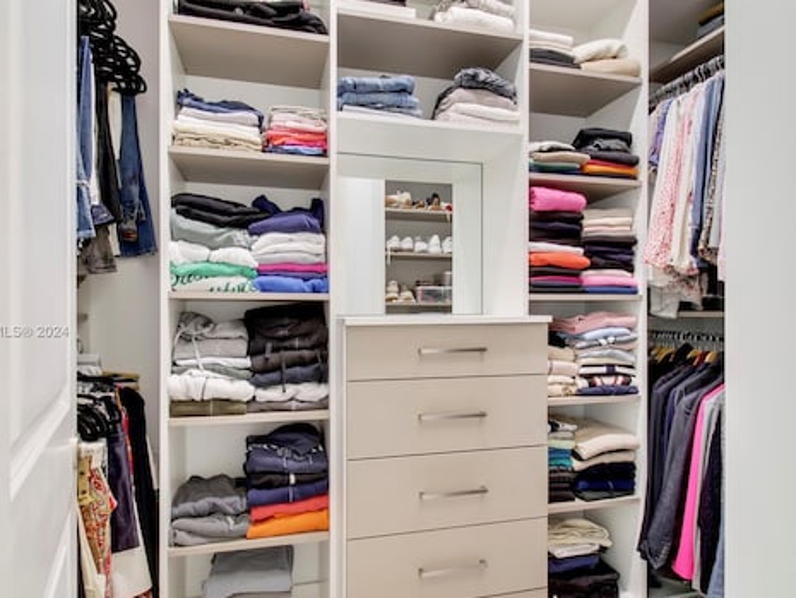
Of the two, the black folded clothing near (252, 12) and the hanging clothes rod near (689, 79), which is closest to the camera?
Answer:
black folded clothing
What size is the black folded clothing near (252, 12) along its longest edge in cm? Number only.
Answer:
45
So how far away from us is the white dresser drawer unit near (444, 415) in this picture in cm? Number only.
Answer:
181
